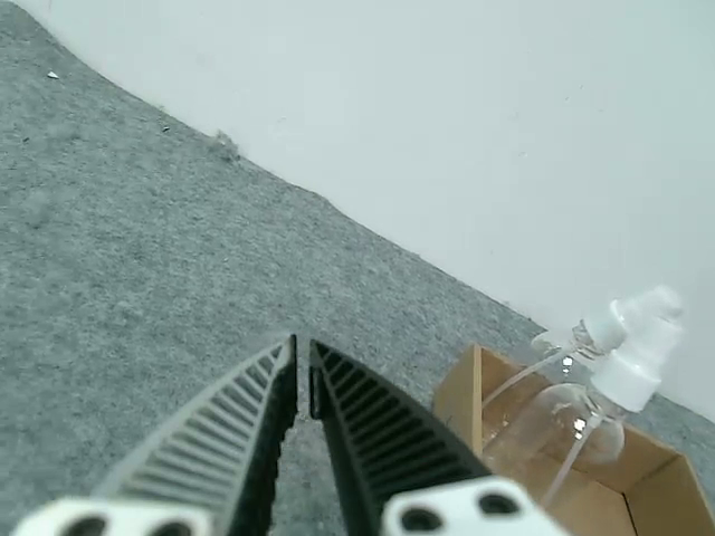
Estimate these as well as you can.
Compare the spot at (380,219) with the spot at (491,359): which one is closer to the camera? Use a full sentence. For the spot at (380,219) versus the spot at (491,359), closer to the camera is the spot at (491,359).
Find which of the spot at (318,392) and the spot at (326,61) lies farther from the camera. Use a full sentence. In this photo, of the spot at (318,392) and the spot at (326,61), the more distant one is the spot at (326,61).
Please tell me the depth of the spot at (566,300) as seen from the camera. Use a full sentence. The photo places the spot at (566,300) at a depth of 44.5 cm.
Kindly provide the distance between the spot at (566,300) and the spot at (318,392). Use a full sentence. The distance of the spot at (566,300) from the spot at (318,392) is about 38.2 cm.
